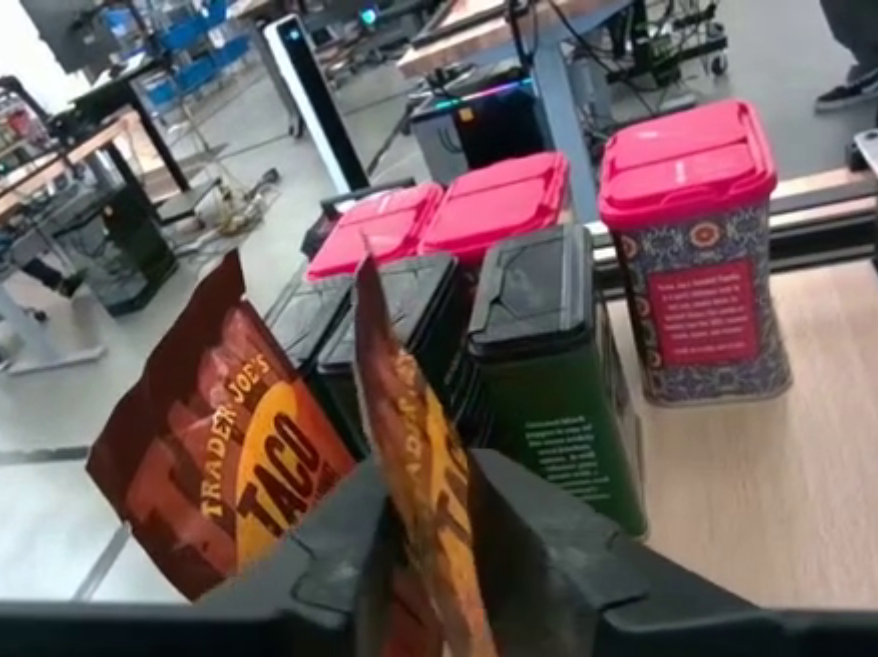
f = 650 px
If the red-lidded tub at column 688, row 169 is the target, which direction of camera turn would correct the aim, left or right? Right.
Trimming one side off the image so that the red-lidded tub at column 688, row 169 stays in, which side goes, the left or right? Left.
